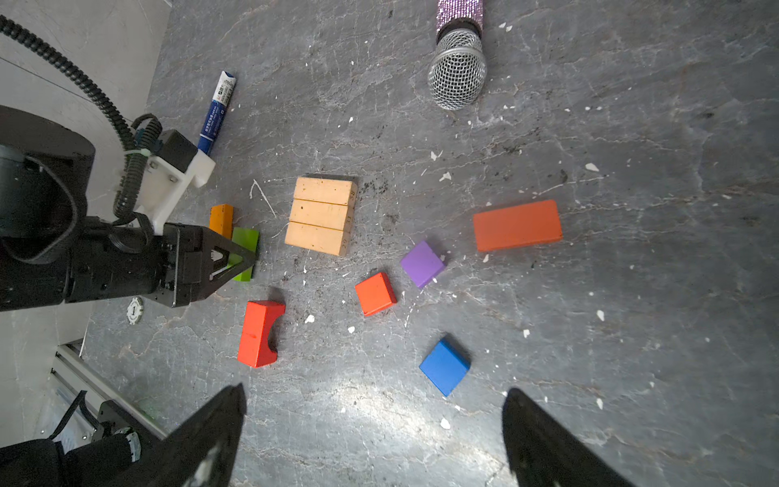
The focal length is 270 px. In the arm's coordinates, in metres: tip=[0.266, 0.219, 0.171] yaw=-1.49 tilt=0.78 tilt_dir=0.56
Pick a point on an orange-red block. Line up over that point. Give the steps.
Orange-red block: pixel (263, 311)
Going straight down, the gripper lands at: (444, 344)
Error right in the image ≈ -0.185 m
Error up in the image ≈ 0.025 m
Image right, in the arm's axes = (cos(yaw), sin(yaw)) = (cos(-1.49), sin(-1.49)) = (0.081, -0.997)
Image up, in the arm's axes = (-sin(yaw), cos(yaw)) = (0.997, 0.081)
Move = error right × image right + error up × image up = -0.185 × (0.081, -0.997) + 0.025 × (0.997, 0.081) = (0.010, 0.186) m
Goal = tip + move = (0.266, 0.219) + (0.010, 0.186) = (0.276, 0.405) m
Length of the move = √(0.010² + 0.186²) = 0.186 m
Lined up already (within 0.02 m)? 0.186 ≥ 0.02, so no
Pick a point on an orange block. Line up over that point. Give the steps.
Orange block: pixel (523, 225)
Going straight down, the gripper lands at: (444, 344)
Error right in the image ≈ 0.066 m
Error up in the image ≈ 0.086 m
Image right, in the arm's axes = (cos(yaw), sin(yaw)) = (cos(-1.49), sin(-1.49)) = (0.081, -0.997)
Image up, in the arm's axes = (-sin(yaw), cos(yaw)) = (0.997, 0.081)
Move = error right × image right + error up × image up = 0.066 × (0.081, -0.997) + 0.086 × (0.997, 0.081) = (0.091, -0.059) m
Goal = tip + move = (0.266, 0.219) + (0.091, -0.059) = (0.357, 0.160) m
Length of the move = √(0.091² + (-0.059)²) = 0.108 m
Lined up already (within 0.02 m)? 0.108 ≥ 0.02, so no
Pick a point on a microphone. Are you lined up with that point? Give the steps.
Microphone: pixel (458, 66)
Going straight down, the gripper lands at: (444, 344)
Error right in the image ≈ 0.031 m
Error up in the image ≈ 0.206 m
Image right, in the arm's axes = (cos(yaw), sin(yaw)) = (cos(-1.49), sin(-1.49)) = (0.081, -0.997)
Image up, in the arm's axes = (-sin(yaw), cos(yaw)) = (0.997, 0.081)
Move = error right × image right + error up × image up = 0.031 × (0.081, -0.997) + 0.206 × (0.997, 0.081) = (0.208, -0.014) m
Goal = tip + move = (0.266, 0.219) + (0.208, -0.014) = (0.474, 0.205) m
Length of the move = √(0.208² + (-0.014)²) = 0.208 m
Lined up (within 0.02 m)? 0.208 ≥ 0.02, so no
